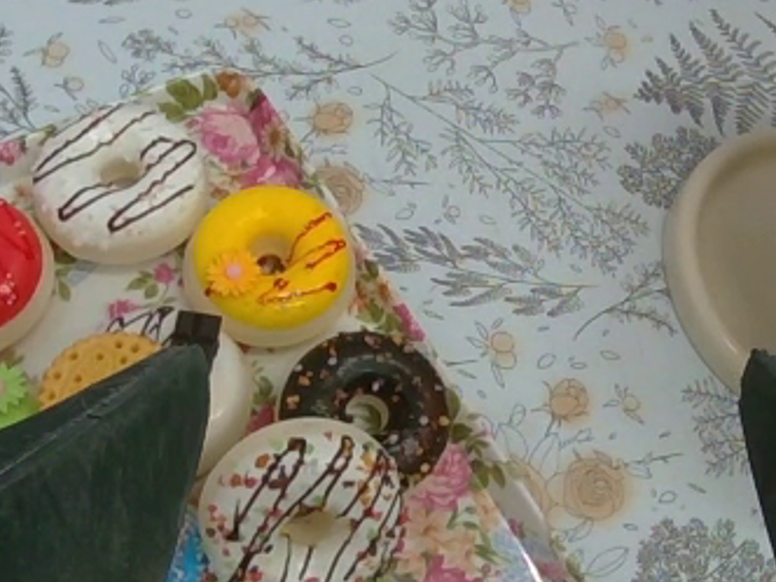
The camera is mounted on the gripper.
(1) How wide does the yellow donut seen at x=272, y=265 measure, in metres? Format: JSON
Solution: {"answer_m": 0.065}
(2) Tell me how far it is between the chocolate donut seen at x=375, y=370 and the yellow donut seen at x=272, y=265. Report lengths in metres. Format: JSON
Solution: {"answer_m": 0.065}
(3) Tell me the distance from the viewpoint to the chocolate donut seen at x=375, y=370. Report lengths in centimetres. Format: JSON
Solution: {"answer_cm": 35.7}
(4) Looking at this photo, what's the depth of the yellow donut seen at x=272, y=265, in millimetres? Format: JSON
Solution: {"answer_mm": 380}
